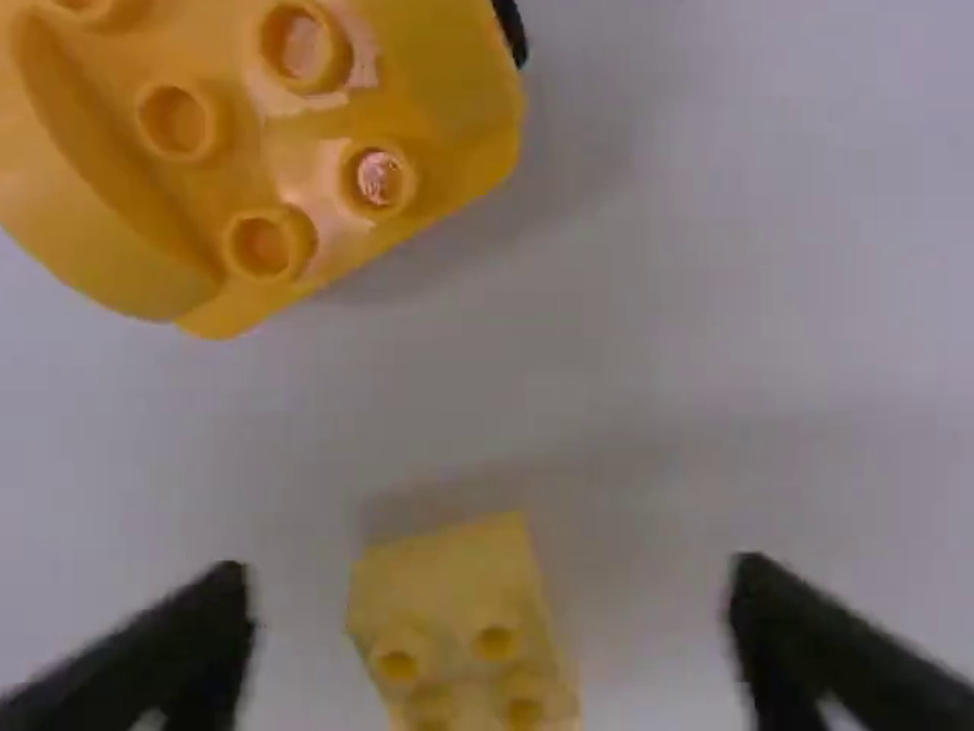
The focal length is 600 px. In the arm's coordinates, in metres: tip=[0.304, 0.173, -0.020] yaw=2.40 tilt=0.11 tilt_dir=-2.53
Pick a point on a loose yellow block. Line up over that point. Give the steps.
Loose yellow block: at (455, 587)
Spot straight below the gripper: (493, 591)
Error right in the image ≈ -0.006 m
Error up in the image ≈ 0.000 m
Image right, in the arm's axes = (cos(yaw), sin(yaw)) = (cos(2.40), sin(2.40)) = (-0.737, 0.675)
Image up, in the arm's axes = (-sin(yaw), cos(yaw)) = (-0.675, -0.737)
Move = error right × image right + error up × image up = -0.006 × (-0.737, 0.675) + 0.000 × (-0.675, -0.737) = (0.004, -0.004) m
New position = tip + move = (0.304, 0.173) + (0.004, -0.004) = (0.308, 0.169) m
Distance to move = √(0.004² + (-0.004)²) = 0.006 m
Lined up before the move (within 0.02 m)? 0.006 < 0.02, so yes
